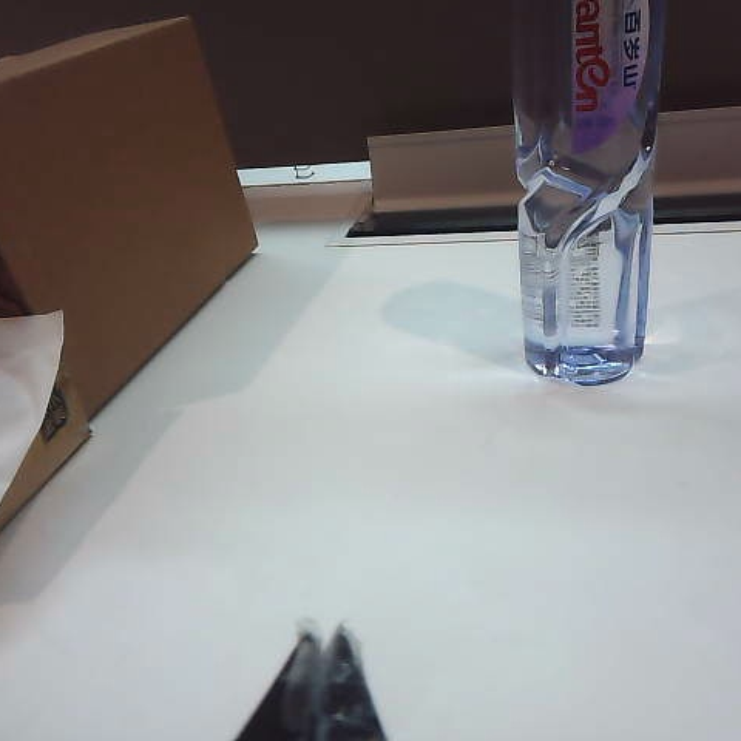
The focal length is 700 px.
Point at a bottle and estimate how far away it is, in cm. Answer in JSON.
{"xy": [587, 60], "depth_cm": 27.5}
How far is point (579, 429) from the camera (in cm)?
33.1
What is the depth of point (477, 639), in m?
0.245
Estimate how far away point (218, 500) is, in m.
0.324
